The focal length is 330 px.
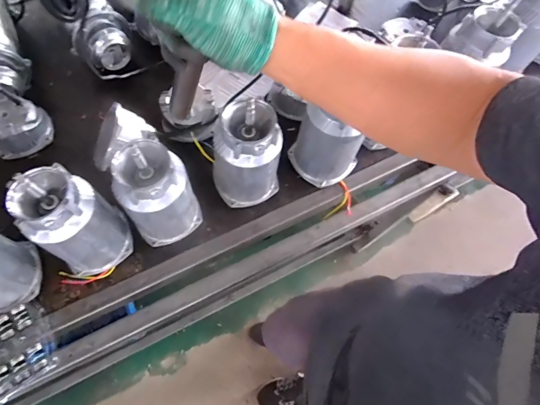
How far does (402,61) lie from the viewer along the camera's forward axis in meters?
0.324

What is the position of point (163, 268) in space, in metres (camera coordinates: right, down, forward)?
(-0.216, 0.133, 0.650)

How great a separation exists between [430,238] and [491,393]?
49.00 inches

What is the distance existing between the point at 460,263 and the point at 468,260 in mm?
31

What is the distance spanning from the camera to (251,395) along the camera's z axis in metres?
1.296

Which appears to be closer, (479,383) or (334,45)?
(479,383)

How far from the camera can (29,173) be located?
1.482 ft

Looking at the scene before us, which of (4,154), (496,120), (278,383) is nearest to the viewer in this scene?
(496,120)

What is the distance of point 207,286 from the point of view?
66.1 centimetres

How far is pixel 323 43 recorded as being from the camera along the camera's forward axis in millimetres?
301

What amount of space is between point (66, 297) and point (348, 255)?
113.4cm

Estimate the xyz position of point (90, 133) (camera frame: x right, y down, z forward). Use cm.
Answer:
(-44.6, -17.2, 77.8)

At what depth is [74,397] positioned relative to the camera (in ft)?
4.071

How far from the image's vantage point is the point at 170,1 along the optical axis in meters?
0.246

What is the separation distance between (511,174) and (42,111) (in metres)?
0.873

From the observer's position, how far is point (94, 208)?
514 millimetres

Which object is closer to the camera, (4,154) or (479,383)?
(479,383)

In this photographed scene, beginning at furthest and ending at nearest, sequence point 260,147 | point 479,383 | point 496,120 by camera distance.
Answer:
point 260,147 → point 496,120 → point 479,383

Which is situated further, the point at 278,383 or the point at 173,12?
the point at 278,383

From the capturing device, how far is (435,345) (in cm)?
26.4

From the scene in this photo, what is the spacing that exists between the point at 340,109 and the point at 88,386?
1492 mm

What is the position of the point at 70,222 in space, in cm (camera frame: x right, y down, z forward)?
(-30.7, 3.0, 47.9)

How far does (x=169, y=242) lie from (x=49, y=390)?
3.055 ft
